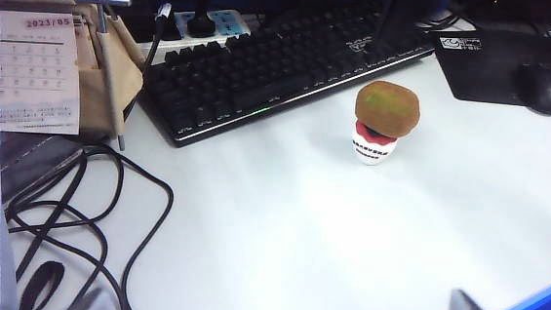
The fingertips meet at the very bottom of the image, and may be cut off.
<question>Is the gap between the fingertips and the kiwi smaller than 60 cm?
1: Yes
2: No</question>
<answer>1</answer>
